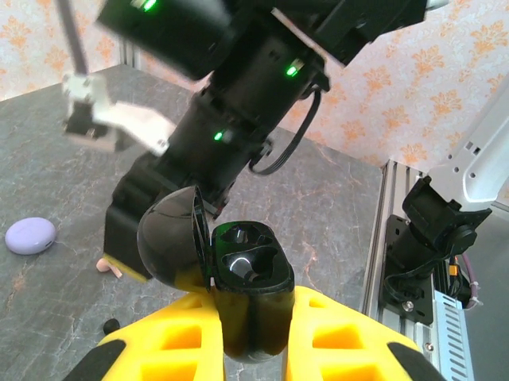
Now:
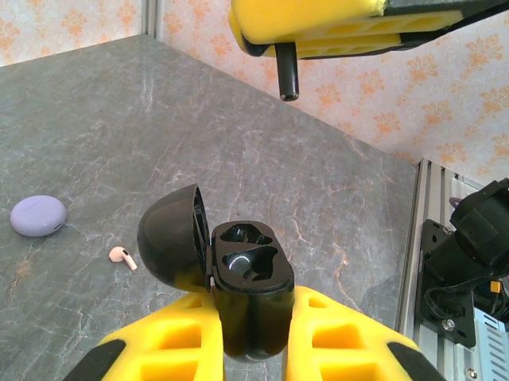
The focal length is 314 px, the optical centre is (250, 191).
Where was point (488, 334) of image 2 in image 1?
[446, 312]
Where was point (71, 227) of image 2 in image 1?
[60, 244]
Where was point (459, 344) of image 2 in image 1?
[418, 323]
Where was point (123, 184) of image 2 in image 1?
[107, 203]
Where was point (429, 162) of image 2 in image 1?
[395, 163]
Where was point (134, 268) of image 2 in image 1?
[119, 276]
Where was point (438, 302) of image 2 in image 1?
[399, 287]
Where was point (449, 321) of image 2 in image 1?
[408, 303]
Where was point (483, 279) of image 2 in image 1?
[434, 261]
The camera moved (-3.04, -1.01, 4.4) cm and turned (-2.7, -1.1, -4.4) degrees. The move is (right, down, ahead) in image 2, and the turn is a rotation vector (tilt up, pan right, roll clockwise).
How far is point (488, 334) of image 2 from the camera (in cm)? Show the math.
In image 1: (446, 312)
Lens distortion: small
Corrected for the turn = (446, 312) rotated by (2.7, 1.1, 4.4) degrees = (442, 311)
Shift in x = 442 - 488 = -46 px
Pixels from centre = 442 - 250 = 192 px
Depth = (focal length * move right - pixels from centre * move ahead) / shift = (314 * (-3.04) - 192 * 4.4) / (-46) = (-954.56 - 844.8) / (-46) = -1799.36 / (-46) = 39.1 cm
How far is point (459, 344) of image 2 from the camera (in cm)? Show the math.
In image 1: (418, 323)
Lens distortion: small
Corrected for the turn = (418, 323) rotated by (2.7, 1.1, 4.4) degrees = (412, 320)
Shift in x = 412 - 459 = -47 px
Pixels from centre = 412 - 250 = 162 px
Depth = (focal length * move right - pixels from centre * move ahead) / shift = (314 * (-3.04) - 162 * 4.4) / (-47) = (-954.56 - 712.8) / (-47) = -1667.36 / (-47) = 35.5 cm
